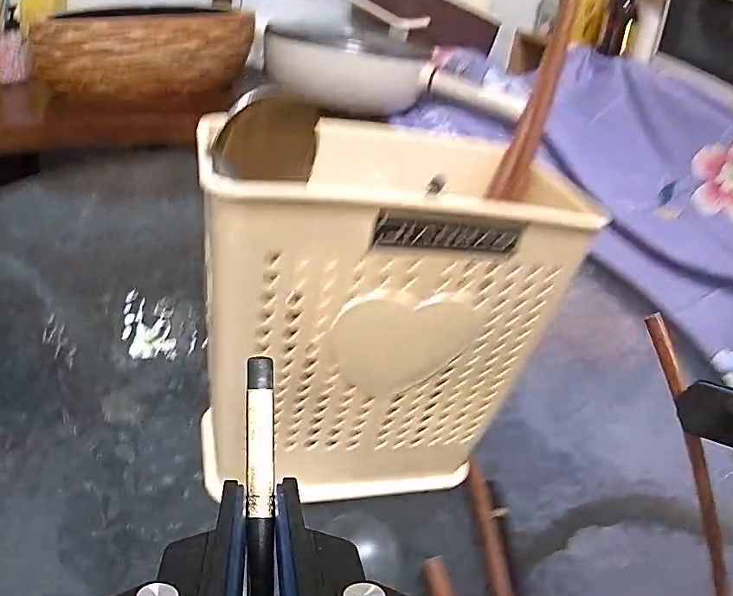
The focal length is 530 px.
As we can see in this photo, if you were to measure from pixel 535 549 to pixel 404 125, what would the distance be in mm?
714

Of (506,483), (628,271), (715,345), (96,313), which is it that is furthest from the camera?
(628,271)

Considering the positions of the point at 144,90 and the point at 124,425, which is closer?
the point at 124,425

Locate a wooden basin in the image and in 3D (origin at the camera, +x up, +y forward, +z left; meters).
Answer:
(141,48), at (0.360, 0.639, 0.295)

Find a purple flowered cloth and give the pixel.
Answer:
(722,182)

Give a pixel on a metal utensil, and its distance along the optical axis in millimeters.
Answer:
(267, 140), 181 millimeters

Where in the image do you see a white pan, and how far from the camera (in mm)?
(350,65), 738 mm

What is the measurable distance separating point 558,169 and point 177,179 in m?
0.59

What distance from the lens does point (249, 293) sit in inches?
6.22

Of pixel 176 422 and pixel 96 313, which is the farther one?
pixel 96 313

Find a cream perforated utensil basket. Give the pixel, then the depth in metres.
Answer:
(384, 304), 0.173 metres

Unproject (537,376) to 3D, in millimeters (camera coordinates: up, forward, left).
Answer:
(-52, 360, -123)

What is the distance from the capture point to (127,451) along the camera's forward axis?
9.27 inches

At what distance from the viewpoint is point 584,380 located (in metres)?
0.37

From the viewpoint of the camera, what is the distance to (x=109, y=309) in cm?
32.5

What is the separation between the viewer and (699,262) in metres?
0.69

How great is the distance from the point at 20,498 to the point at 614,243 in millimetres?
805

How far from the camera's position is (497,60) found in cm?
127.7

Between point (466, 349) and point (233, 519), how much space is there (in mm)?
124

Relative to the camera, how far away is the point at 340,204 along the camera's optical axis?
0.485ft

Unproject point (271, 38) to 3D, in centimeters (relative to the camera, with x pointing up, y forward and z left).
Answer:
(41.7, 76.7, 13.3)

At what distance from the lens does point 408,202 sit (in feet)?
0.50
